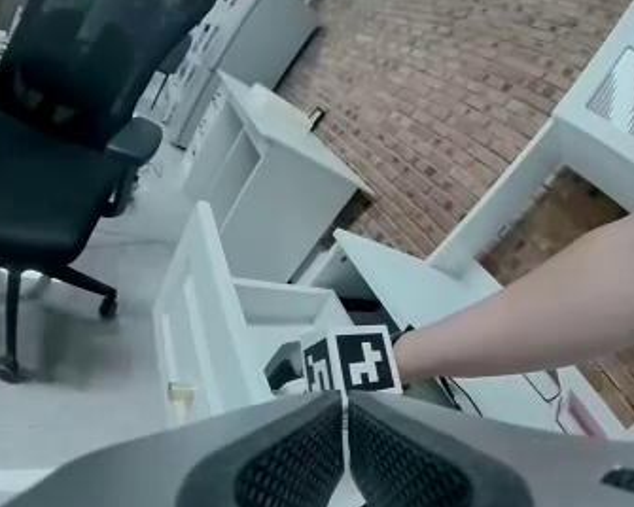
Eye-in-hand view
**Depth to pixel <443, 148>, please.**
Pixel <443, 148> is at a depth of 1.08 metres.

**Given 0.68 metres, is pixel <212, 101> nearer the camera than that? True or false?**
false

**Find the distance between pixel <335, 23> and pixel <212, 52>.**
The actual distance between pixel <335, 23> and pixel <212, 52> is close to 0.99 metres.

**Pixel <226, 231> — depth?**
The z-distance from the camera to pixel <226, 231> is 1.08 metres.

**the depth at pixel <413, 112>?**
The distance from the camera to pixel <413, 112> is 1.22 metres.

